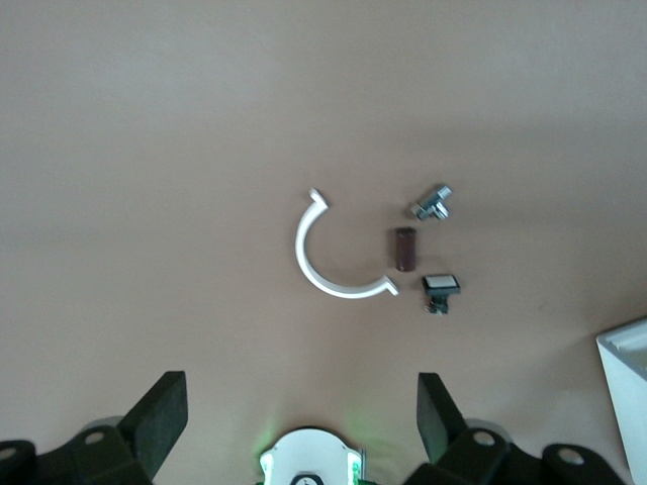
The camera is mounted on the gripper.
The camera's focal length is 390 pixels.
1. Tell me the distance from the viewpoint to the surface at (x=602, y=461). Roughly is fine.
About 10 centimeters from the camera.
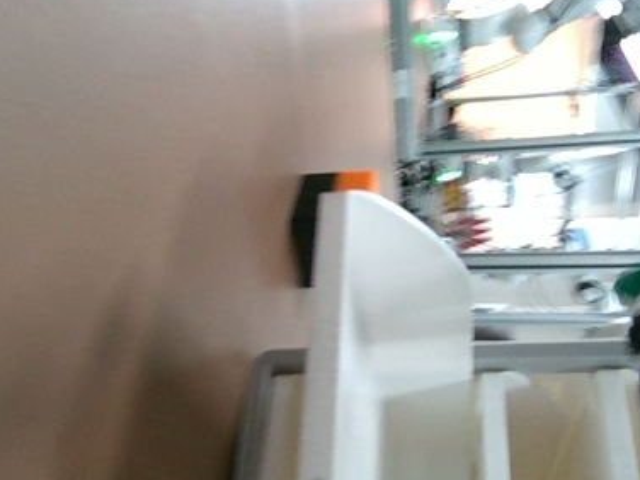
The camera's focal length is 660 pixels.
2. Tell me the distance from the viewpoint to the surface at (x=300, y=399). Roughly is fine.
About 42 centimeters from the camera.
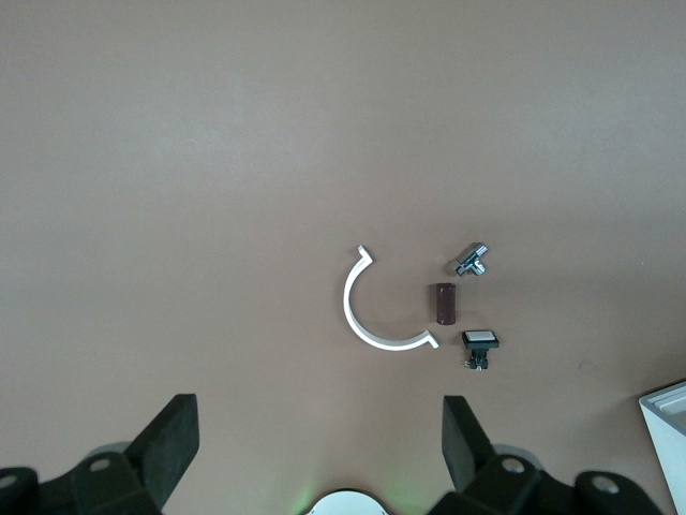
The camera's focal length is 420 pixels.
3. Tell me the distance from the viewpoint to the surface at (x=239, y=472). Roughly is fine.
About 74 centimeters from the camera.
